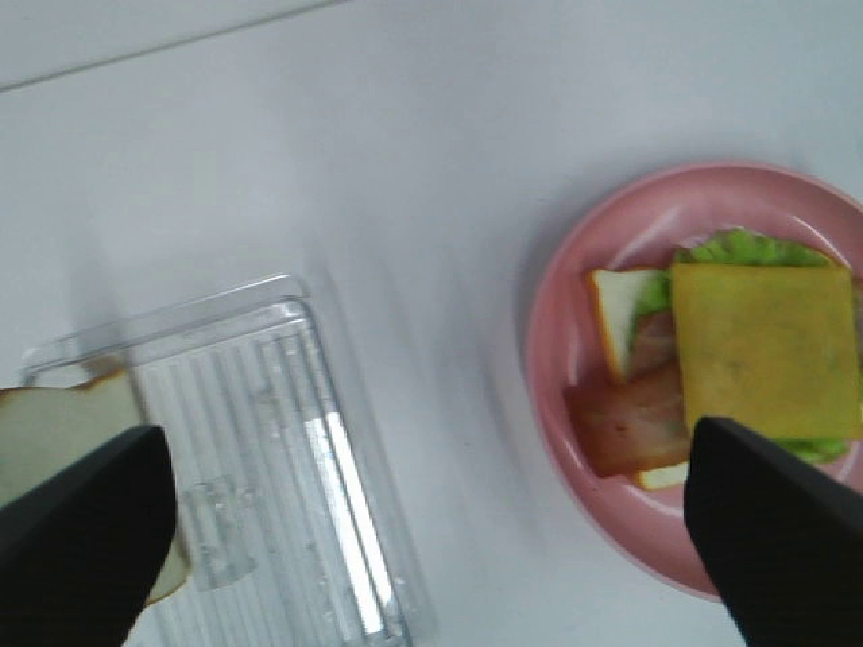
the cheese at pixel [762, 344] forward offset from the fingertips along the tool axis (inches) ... 6.9
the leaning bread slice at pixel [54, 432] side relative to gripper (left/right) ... left
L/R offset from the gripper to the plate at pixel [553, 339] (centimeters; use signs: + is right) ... 6.6
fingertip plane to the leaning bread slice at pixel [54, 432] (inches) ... 6.3
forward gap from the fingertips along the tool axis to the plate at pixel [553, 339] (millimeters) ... 205
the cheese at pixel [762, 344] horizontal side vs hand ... right
